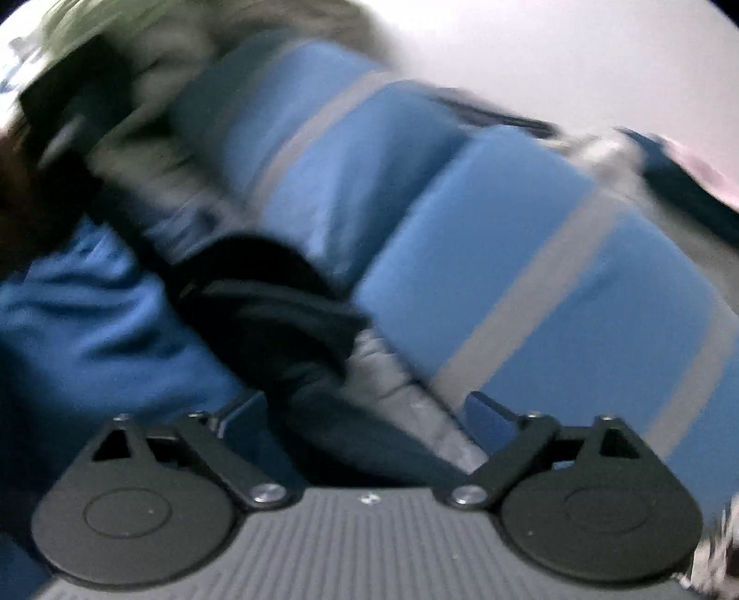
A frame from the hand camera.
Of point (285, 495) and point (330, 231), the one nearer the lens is point (285, 495).
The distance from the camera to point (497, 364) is 13 inches.
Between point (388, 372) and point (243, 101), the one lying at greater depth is point (243, 101).
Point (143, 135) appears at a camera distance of 21 inches.
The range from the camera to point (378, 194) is 16 inches.
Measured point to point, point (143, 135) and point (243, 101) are 10 inches apart.
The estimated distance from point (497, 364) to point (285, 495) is 13 inches.
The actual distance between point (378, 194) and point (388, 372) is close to 9 inches.
